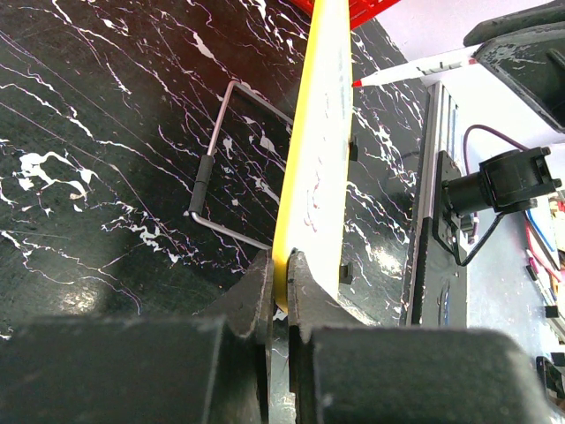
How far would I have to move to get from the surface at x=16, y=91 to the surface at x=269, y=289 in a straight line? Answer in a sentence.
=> The distance separating the surface at x=16, y=91 and the surface at x=269, y=289 is roughly 0.220 metres.
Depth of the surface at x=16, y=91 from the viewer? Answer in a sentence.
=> From the lens, the surface at x=16, y=91 is about 0.215 metres away.
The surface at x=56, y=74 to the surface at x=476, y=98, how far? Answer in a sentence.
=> As the crow flies, the surface at x=56, y=74 to the surface at x=476, y=98 is 0.817 metres.
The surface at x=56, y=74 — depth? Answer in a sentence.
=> The surface at x=56, y=74 appears at a camera distance of 0.233 metres.
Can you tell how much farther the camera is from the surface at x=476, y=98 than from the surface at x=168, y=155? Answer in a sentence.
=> Along the optical axis, the surface at x=476, y=98 lies beyond the surface at x=168, y=155 by 0.499 metres.
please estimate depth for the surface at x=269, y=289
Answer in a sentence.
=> The z-distance from the camera to the surface at x=269, y=289 is 0.109 metres.
